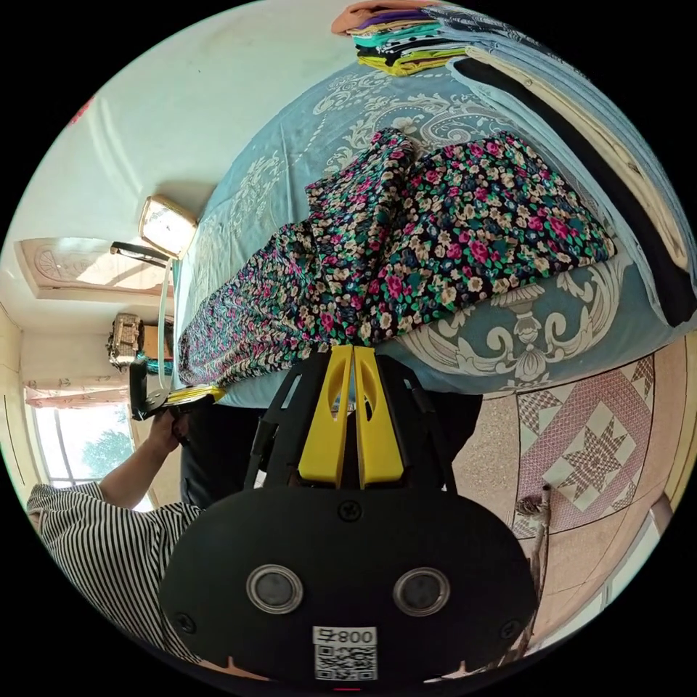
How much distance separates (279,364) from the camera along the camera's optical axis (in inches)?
10.40

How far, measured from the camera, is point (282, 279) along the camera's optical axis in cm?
27.4

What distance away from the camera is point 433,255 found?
6.11 inches

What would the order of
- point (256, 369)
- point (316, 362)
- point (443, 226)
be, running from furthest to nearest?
point (256, 369) > point (443, 226) > point (316, 362)

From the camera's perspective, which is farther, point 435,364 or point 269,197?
point 269,197

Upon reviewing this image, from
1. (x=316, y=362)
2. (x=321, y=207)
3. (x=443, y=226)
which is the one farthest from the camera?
(x=321, y=207)

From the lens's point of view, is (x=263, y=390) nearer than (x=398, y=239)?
No

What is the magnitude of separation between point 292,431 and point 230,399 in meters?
0.43

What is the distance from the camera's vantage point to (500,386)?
0.15 m

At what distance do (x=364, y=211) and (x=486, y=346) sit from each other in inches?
6.88

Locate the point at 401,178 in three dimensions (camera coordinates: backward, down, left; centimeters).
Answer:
(-16.5, -18.6, -5.4)

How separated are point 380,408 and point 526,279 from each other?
143 mm

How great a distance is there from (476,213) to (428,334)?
0.12 m

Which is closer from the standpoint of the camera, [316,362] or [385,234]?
[316,362]

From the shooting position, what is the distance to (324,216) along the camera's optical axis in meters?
0.22

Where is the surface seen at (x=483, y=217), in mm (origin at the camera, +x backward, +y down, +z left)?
(-129, -117, -115)

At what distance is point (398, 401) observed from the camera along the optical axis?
0.08 meters

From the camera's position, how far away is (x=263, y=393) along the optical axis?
31.9 cm

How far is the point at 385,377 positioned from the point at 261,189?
551mm

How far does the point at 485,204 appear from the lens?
0.414 feet

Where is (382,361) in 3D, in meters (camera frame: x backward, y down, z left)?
(-0.104, 0.004, -0.016)

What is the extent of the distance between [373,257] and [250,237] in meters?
0.34

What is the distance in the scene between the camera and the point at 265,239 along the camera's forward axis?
32.9cm
